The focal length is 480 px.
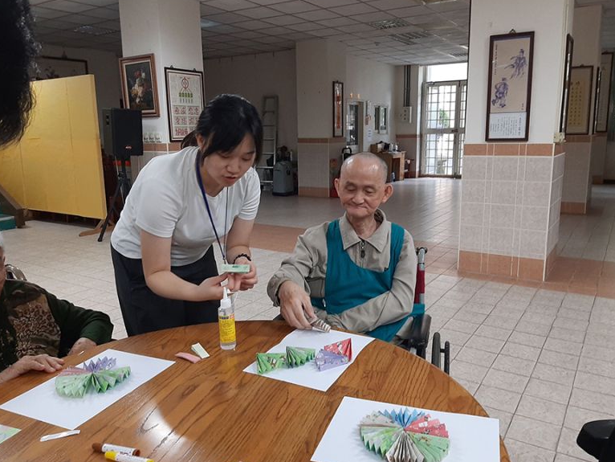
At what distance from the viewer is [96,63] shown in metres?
10.1

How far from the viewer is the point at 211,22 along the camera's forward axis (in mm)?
7811

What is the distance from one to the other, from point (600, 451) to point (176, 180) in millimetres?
1454

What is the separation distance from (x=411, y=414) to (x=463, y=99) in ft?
44.4

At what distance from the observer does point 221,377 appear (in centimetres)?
126

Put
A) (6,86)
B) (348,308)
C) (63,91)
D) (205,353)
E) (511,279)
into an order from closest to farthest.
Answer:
1. (6,86)
2. (205,353)
3. (348,308)
4. (511,279)
5. (63,91)

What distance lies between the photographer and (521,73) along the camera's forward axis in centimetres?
417

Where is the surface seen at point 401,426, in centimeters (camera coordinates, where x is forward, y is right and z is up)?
(101, 20, -41)

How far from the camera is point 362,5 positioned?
273 inches

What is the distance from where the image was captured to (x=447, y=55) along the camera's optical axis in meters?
11.5

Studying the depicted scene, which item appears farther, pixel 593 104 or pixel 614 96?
pixel 614 96

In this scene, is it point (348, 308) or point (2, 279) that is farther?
point (348, 308)

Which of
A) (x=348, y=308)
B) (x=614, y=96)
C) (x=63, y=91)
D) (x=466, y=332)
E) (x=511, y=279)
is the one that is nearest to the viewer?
(x=348, y=308)

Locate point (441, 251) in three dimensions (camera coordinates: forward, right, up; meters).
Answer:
(5.52, 1.55, -0.23)

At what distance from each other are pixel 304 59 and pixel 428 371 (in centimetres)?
929

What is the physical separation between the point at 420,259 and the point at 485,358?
119 centimetres

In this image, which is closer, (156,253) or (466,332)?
(156,253)

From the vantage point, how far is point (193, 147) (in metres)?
1.71

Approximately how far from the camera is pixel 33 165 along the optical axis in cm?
794

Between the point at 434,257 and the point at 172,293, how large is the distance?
414cm

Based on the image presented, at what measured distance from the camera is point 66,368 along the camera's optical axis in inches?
52.1

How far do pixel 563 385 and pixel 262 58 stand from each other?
10.2m

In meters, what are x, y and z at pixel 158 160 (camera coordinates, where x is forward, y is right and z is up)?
(1.71, -0.53, 0.25)
